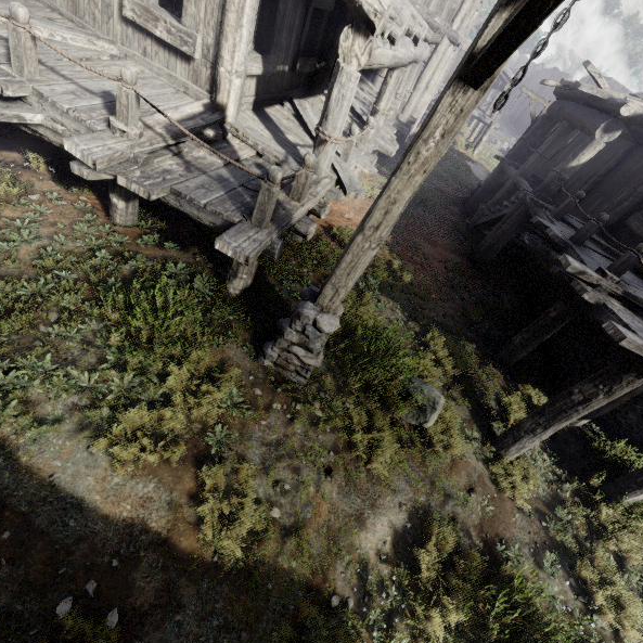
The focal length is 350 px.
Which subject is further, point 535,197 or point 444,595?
point 535,197

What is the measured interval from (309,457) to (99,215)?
5.03 m

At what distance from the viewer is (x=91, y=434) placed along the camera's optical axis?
11.4 feet

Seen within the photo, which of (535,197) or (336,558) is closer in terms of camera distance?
(336,558)

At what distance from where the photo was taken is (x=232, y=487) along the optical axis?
12.8ft

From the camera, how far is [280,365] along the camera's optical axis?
4.92 meters

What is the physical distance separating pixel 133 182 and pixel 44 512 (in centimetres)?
373

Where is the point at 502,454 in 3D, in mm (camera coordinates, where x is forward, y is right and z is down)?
(6296, 3284, 2429)

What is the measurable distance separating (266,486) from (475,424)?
4419 millimetres

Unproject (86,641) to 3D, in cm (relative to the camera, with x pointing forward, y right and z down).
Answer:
(271, -188, 256)

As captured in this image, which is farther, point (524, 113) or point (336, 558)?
point (524, 113)

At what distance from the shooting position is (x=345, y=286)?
13.7 ft

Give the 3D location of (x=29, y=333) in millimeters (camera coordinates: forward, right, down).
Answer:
(3793, -3223, 136)

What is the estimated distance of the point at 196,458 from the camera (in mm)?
3841

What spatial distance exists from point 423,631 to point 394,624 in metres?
0.40

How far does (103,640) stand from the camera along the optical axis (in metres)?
2.71

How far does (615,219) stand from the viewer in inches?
393

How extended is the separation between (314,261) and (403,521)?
4.83 metres

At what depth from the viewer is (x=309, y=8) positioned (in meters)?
7.58

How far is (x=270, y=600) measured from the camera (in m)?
3.57

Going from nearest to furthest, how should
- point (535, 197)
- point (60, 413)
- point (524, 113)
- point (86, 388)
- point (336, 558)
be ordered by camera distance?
point (60, 413) < point (86, 388) < point (336, 558) < point (535, 197) < point (524, 113)

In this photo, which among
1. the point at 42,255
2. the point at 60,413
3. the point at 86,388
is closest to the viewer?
the point at 60,413

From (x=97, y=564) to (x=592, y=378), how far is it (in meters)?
6.68
